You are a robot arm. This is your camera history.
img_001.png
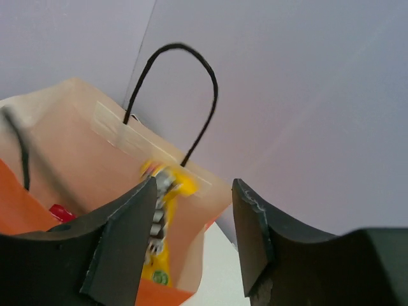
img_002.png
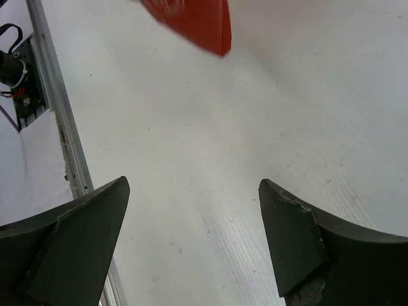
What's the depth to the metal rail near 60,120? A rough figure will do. 19 inches.
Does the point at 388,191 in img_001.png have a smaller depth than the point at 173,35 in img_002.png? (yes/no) Yes.
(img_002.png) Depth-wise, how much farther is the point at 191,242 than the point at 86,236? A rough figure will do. 9 inches.
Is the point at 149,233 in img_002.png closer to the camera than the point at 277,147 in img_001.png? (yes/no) Yes.
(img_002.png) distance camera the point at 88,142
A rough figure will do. 17 inches.
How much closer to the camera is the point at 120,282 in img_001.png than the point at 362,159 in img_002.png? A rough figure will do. 7 inches.
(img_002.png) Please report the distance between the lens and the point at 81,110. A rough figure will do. 18 inches.
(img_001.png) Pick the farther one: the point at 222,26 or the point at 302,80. The point at 222,26.
